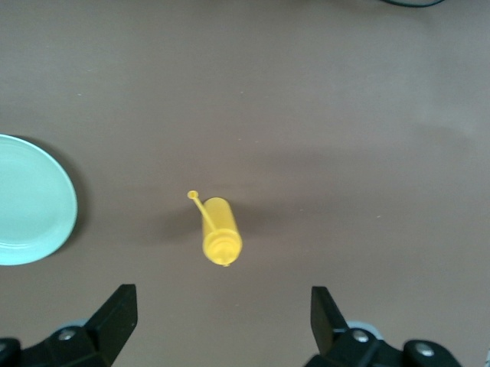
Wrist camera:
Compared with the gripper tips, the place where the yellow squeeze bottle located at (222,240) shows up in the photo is higher.
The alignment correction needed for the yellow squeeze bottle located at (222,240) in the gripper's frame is 1.7 centimeters left and 3.0 centimeters down.
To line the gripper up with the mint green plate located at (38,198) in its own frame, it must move 0.6 centimeters up.
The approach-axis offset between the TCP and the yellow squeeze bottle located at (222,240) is 19.4 centimeters.
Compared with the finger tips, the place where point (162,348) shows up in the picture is lower.
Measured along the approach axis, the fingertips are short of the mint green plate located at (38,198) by 29.1 centimeters.
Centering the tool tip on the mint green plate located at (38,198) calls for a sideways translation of 30.5 centimeters left.
